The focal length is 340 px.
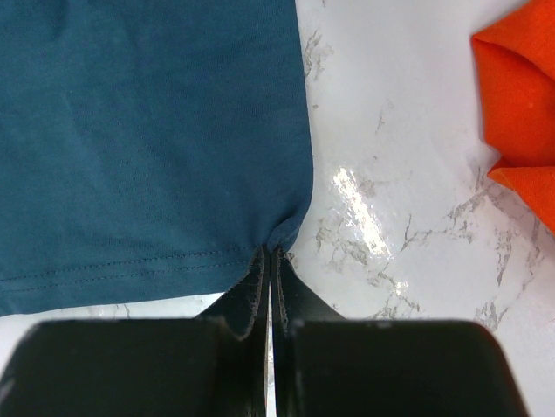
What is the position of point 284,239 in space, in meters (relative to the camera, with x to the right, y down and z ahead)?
(0.003, 0.013, 0.148)

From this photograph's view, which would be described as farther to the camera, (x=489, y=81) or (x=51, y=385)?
(x=489, y=81)

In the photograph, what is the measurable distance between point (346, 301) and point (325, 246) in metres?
0.028

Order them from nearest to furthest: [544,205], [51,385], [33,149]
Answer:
[51,385]
[544,205]
[33,149]

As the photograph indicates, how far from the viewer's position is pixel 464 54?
0.455 ft

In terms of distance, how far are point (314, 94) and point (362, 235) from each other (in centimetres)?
6.4

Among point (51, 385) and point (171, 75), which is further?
point (171, 75)

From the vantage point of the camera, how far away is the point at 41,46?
0.138m

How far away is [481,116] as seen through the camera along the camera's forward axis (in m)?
0.142

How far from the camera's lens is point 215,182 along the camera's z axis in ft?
0.483

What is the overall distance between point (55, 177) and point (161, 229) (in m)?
0.052

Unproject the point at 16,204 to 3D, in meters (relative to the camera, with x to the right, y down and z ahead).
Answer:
(-0.118, -0.002, 0.152)

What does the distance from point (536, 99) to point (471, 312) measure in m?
0.094

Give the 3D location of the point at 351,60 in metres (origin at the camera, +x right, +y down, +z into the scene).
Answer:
(0.030, -0.061, 0.140)

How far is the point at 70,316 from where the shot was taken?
16.4 centimetres

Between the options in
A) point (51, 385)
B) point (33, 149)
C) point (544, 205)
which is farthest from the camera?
point (33, 149)

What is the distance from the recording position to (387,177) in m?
0.147

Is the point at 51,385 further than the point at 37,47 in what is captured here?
No

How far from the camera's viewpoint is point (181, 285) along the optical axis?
0.514 ft

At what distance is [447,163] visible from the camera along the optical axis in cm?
14.6

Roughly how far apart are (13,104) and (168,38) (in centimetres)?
7.3

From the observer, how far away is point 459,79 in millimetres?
140

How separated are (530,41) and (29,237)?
0.733 ft
